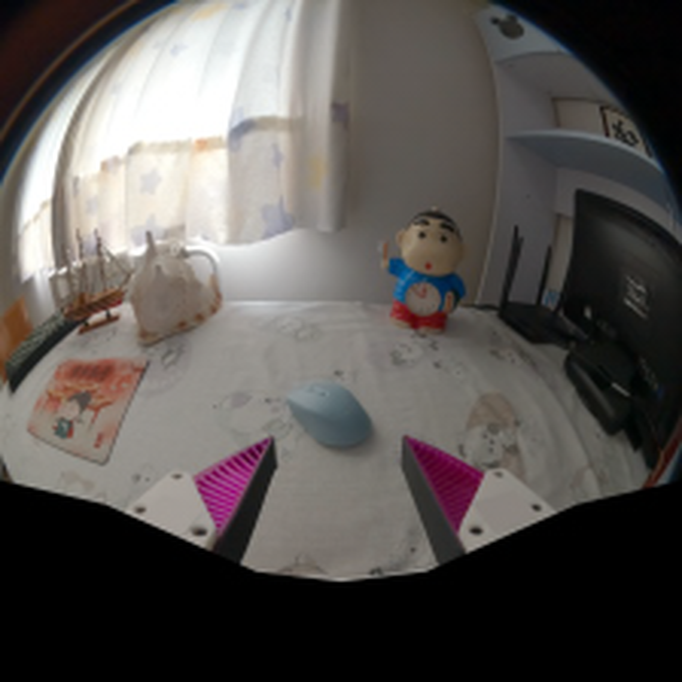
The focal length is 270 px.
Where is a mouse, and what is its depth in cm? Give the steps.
Pixel: (327, 409)
Opposite edges: (309, 430), (352, 396)
Size in the image = sqrt((352 - 309)**2 + (430 - 396)**2) = 55 px
Physical size ~ 5.8 cm
Distance = focal length * physical size / size in the image = 270 * 5.8 / 55 = 28.5 cm
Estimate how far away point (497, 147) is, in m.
0.54
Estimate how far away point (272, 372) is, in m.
0.36
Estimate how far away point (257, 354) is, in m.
0.39
